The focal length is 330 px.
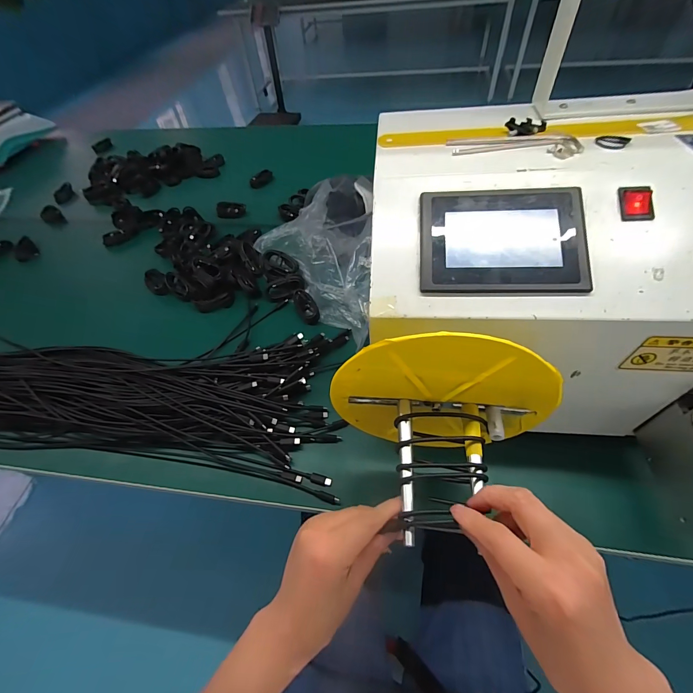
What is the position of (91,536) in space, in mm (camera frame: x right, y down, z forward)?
(-940, 700, 1216)

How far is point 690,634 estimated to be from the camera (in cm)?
107.6

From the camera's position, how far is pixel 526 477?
0.53 meters

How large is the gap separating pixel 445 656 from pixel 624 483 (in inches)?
13.23

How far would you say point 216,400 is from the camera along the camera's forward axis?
469mm

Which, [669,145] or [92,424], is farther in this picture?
[92,424]

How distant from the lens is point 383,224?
1.037 ft

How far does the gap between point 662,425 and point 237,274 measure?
2.158ft

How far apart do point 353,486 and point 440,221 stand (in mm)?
356

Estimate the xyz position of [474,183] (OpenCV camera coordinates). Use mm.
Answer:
(121, -153, 316)

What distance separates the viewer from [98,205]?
2.965 feet

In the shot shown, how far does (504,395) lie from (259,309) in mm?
456

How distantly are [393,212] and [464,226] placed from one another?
0.07 metres

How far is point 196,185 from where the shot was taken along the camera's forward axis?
926 mm

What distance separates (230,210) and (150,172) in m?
0.32

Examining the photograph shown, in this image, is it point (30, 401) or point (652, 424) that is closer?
point (652, 424)

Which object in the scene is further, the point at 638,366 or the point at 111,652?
the point at 111,652

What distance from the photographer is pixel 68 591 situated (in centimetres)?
115.9

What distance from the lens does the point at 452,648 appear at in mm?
461

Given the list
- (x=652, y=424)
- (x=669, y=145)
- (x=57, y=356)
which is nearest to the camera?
(x=669, y=145)

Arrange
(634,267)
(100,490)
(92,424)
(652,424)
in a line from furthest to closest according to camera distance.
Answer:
(100,490) > (92,424) > (652,424) > (634,267)

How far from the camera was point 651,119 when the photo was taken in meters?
0.35

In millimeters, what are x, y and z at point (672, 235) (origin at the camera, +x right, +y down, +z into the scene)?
(272, -92, 281)
